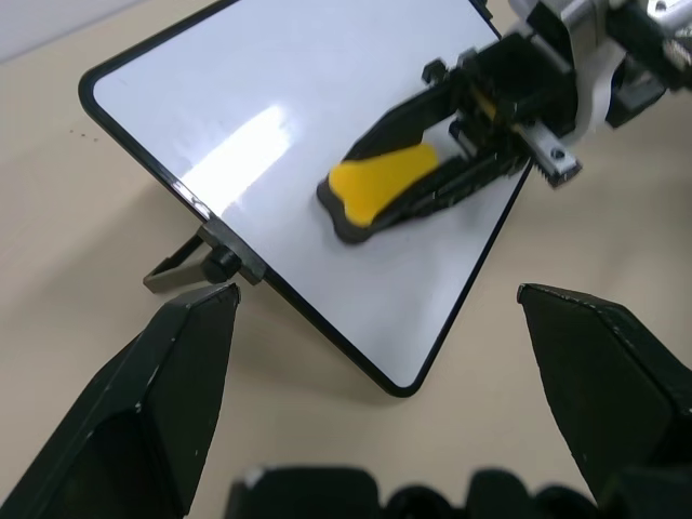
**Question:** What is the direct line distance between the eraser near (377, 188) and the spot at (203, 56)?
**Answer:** approx. 0.098 m

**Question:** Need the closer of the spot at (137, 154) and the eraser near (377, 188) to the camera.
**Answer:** the spot at (137, 154)

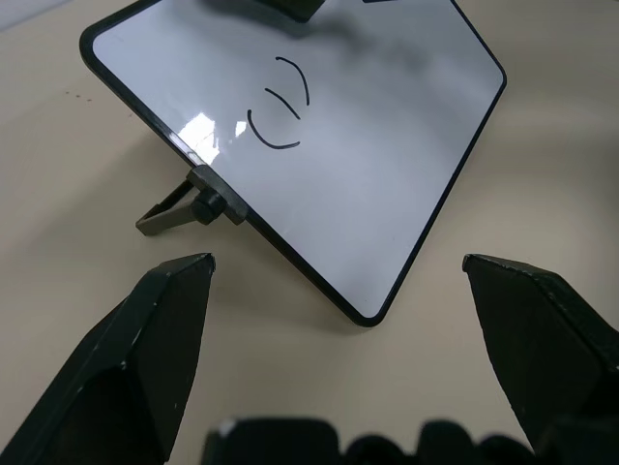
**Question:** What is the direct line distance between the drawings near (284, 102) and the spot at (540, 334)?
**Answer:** approx. 0.174 m

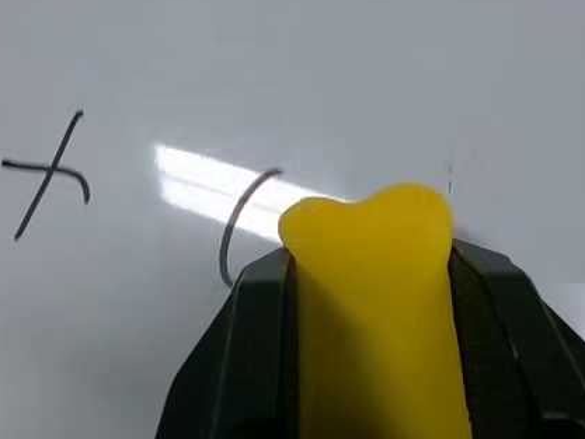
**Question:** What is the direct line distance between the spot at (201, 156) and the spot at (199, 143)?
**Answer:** approx. 0.003 m

